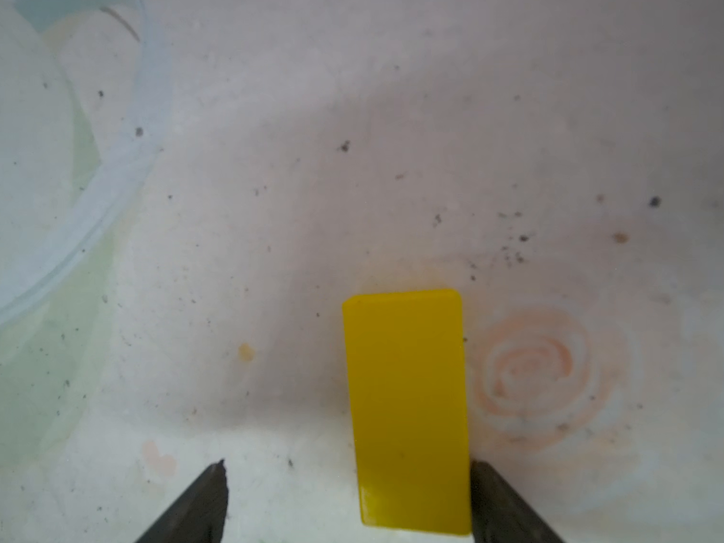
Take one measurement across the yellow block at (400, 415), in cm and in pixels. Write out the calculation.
Physical size ≈ 2.9 cm
Endpoints: (352, 418), (465, 411)
Size in pixels = √((465 - 352)² + (418 - 411)²) = 113 px
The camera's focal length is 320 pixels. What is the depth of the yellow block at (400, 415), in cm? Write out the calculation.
Depth = focal length · physical size / size in pixels = 320 · 2.9 / 113 = 8.2 cm
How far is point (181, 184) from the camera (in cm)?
10.8
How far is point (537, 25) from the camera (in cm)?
7.9
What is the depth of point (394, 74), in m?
0.088
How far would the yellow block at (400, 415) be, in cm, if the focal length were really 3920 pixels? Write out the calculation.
Depth = focal length · physical size / size in pixels = 3920 · 2.9 / 113 = 100.6 cm
